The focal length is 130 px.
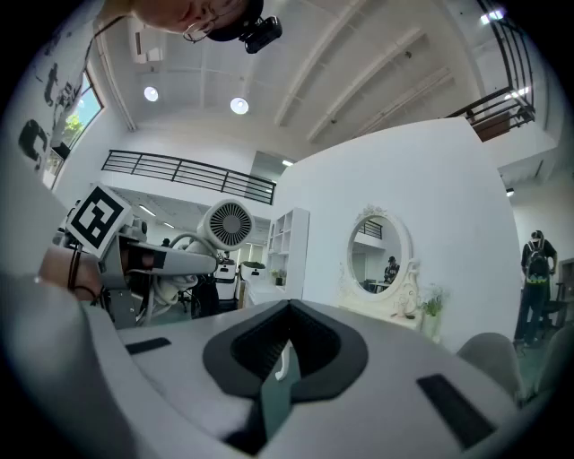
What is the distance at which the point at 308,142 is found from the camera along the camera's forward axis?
17.448 ft

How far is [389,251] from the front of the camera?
82.0 cm

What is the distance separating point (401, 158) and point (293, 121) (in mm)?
5416

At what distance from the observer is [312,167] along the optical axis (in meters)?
2.216

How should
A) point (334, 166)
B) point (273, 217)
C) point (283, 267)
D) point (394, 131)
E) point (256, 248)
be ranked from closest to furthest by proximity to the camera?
point (394, 131) < point (334, 166) < point (283, 267) < point (273, 217) < point (256, 248)

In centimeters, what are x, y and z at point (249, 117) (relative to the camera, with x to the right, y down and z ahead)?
(-161.8, -468.8, 454.3)

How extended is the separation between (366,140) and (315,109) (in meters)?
4.458

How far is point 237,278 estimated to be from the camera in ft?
10.037

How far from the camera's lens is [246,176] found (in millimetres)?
4135

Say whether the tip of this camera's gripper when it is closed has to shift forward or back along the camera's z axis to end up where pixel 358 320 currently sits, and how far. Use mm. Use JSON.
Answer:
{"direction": "back", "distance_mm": 40}

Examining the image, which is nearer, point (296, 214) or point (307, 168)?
point (296, 214)

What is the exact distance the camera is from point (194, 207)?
3829 mm

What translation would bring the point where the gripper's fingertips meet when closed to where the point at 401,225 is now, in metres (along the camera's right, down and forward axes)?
(0.730, -0.087, 0.616)

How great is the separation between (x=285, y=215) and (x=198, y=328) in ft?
6.948

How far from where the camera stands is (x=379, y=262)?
2.871 feet

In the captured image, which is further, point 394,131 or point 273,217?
point 273,217

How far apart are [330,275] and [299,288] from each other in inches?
23.72

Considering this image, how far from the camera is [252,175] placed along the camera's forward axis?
453.7 cm

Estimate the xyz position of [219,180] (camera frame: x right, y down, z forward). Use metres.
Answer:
(-2.191, -1.580, 3.853)

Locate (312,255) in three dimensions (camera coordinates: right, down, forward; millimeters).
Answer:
(301, 321, 1682)

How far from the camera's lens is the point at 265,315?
0.079 meters

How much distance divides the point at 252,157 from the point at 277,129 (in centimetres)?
193.0

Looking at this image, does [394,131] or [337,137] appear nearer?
[394,131]

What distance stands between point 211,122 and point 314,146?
14.523 feet

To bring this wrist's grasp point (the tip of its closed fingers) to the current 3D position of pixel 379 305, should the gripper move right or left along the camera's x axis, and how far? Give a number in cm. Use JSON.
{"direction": "right", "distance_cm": 61.5}

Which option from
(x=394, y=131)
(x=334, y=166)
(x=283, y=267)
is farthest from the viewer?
(x=283, y=267)

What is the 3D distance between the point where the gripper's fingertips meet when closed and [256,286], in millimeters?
2014
